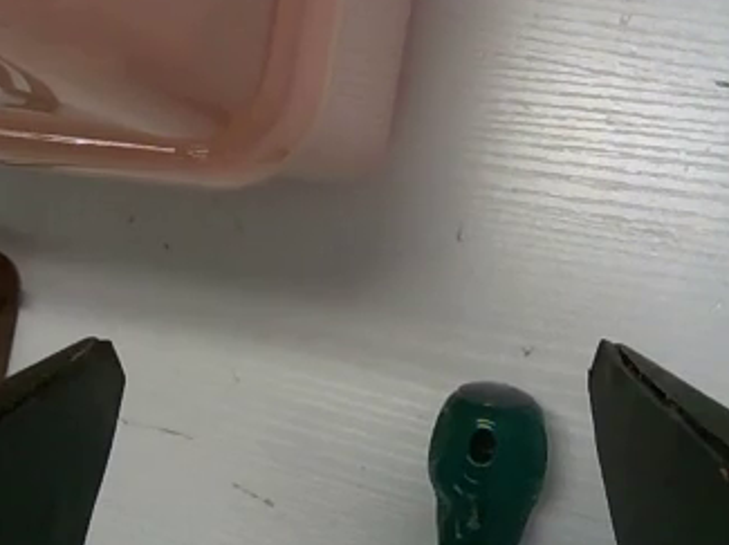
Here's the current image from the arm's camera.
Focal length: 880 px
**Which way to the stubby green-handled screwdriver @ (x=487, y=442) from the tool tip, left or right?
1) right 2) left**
1) right

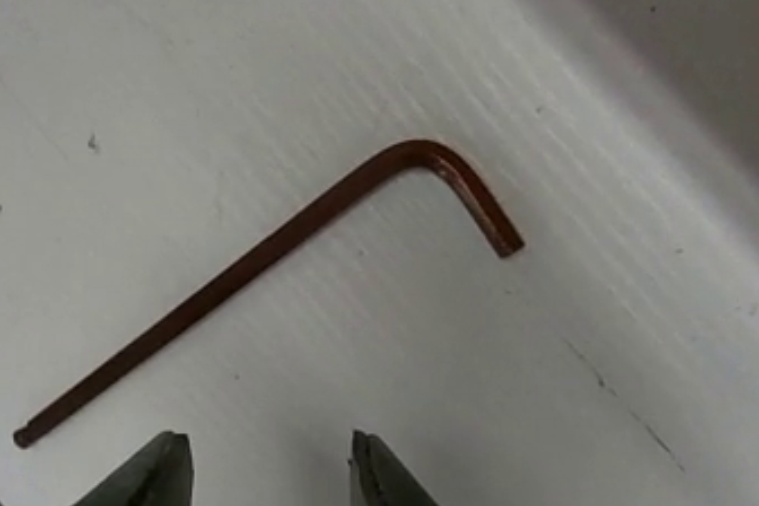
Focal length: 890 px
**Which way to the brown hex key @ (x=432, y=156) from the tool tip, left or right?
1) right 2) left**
1) right

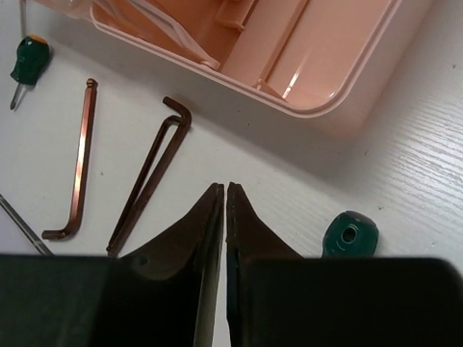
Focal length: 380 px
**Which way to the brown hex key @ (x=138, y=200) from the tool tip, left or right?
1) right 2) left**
2) left

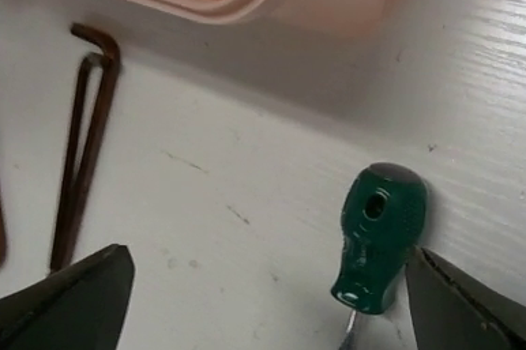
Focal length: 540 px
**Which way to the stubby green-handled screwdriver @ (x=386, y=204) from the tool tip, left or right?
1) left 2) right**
2) right

